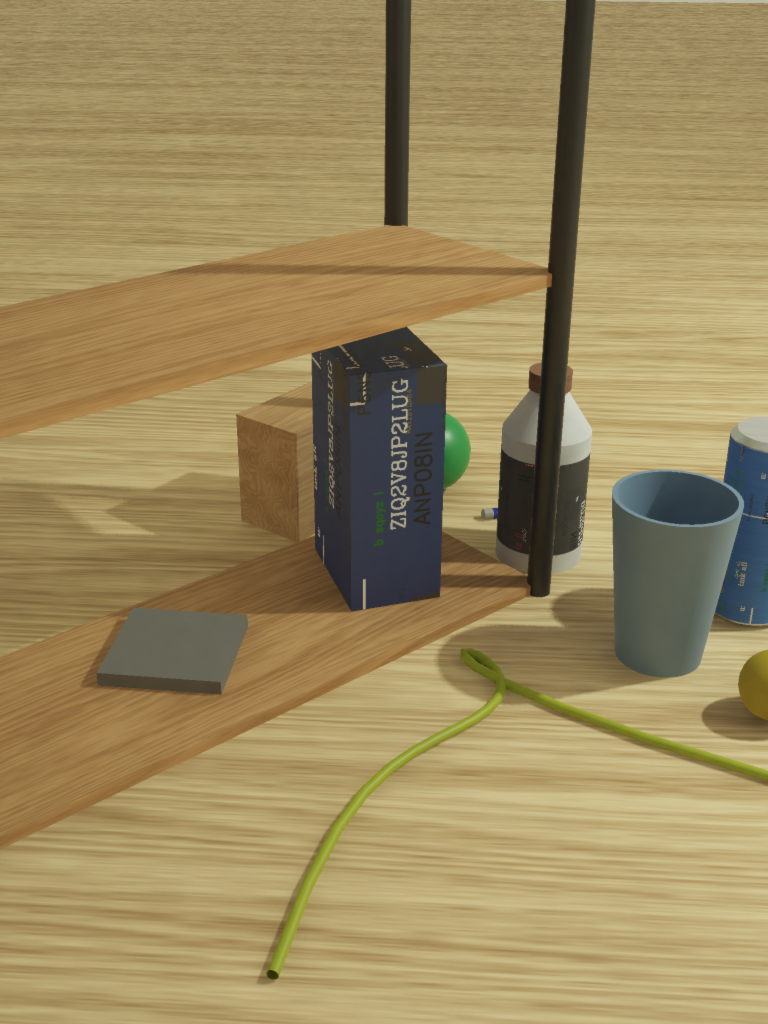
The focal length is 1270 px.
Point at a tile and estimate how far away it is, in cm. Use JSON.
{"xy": [174, 651], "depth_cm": 78.8}
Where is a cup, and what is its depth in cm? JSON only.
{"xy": [669, 566], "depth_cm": 75.0}
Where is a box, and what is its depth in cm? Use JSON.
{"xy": [379, 467], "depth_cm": 80.6}
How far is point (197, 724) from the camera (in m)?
0.736
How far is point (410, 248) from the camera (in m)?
0.830
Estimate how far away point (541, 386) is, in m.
0.816
